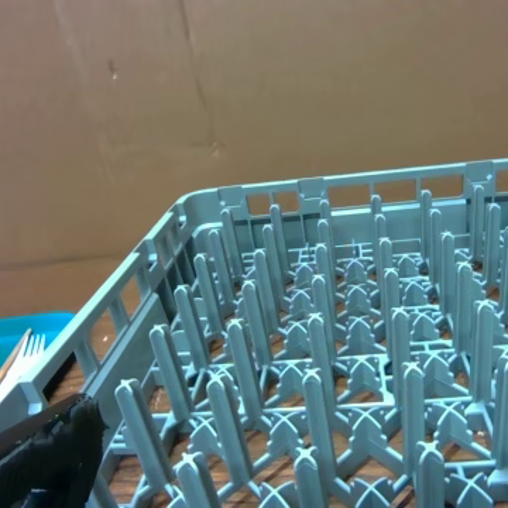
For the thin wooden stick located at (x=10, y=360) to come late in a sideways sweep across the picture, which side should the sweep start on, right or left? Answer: right
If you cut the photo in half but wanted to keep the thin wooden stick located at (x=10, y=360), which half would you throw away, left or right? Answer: right
